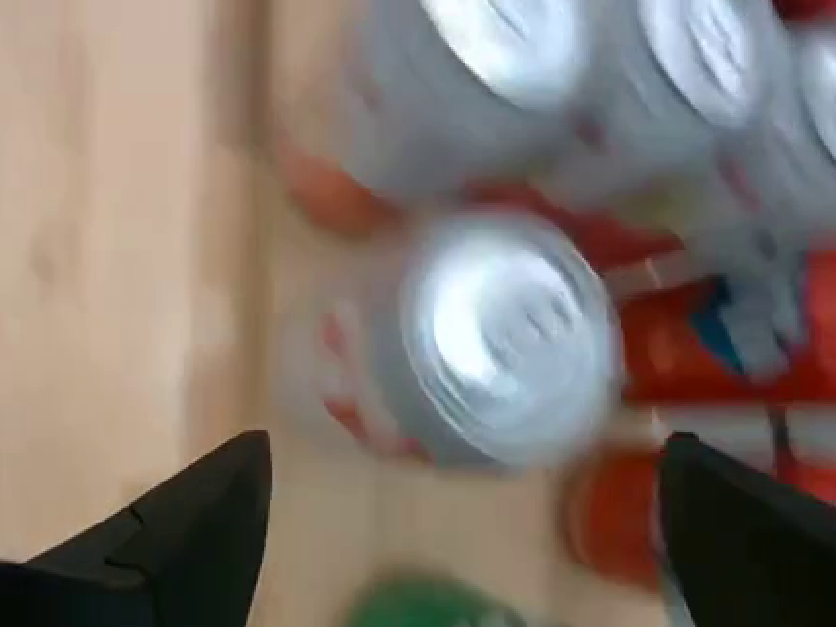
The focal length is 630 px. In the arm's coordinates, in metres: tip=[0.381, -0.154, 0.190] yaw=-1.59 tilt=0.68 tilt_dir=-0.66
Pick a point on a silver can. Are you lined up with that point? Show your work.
Silver can: pixel (452, 358)
Spot straight below the gripper: (240, 462)
Error right in the image ≈ 0.010 m
Error up in the image ≈ 0.022 m
Image right, in the arm's axes = (cos(yaw), sin(yaw)) = (cos(-1.59), sin(-1.59)) = (-0.019, -1.000)
Image up, in the arm's axes = (-sin(yaw), cos(yaw)) = (1.000, -0.019)
Move = error right · image right + error up · image up = 0.010 · (-0.019, -1.000) + 0.022 · (1.000, -0.019) = (0.022, -0.010) m
Goal = tip + move = (0.381, -0.154) + (0.022, -0.010) = (0.403, -0.164) m
Distance to move = √(0.022² + (-0.010)²) = 0.024 m
Lined up (within 0.02 m)? 0.024 ≥ 0.02, so no
